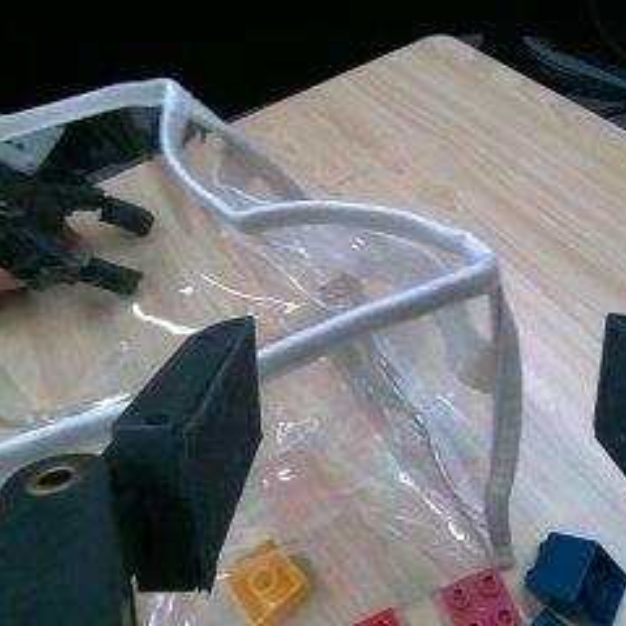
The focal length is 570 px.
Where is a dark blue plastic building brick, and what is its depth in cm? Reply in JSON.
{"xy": [575, 577], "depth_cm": 26.1}
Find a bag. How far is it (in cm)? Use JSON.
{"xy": [358, 256], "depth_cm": 24.5}
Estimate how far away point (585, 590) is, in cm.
26.4
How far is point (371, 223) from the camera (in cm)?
17.8
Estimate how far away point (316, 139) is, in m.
0.544
